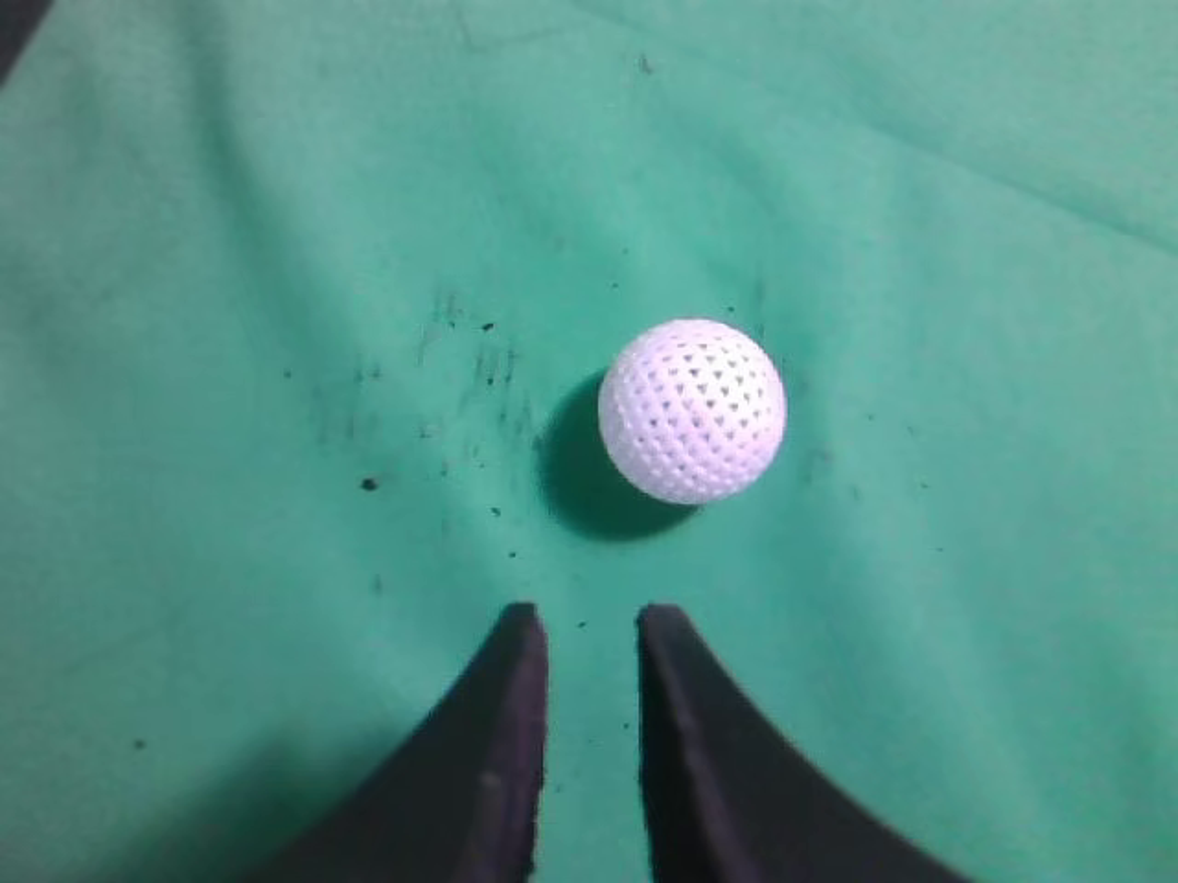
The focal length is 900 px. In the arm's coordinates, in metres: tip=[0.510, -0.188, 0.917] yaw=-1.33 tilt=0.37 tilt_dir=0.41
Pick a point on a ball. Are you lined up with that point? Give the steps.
Ball: pixel (692, 412)
Where the gripper would land: (602, 488)
Gap right in the image: about 0.019 m
Gap up in the image: about 0.021 m
Image right, in the arm's axes = (cos(yaw), sin(yaw)) = (cos(-1.33), sin(-1.33)) = (0.238, -0.971)
Image up, in the arm's axes = (-sin(yaw), cos(yaw)) = (0.971, 0.238)
Move = gap right * image right + gap up * image up = 0.019 * (0.238, -0.971) + 0.021 * (0.971, 0.238) = (0.025, -0.013) m
Target = tip + move = (0.510, -0.188) + (0.025, -0.013) = (0.535, -0.201) m
Distance to move = sqrt(0.025^2 + (-0.013)^2) = 0.028 m
Lined up (within 0.02 m)? 0.028 >= 0.02, so no
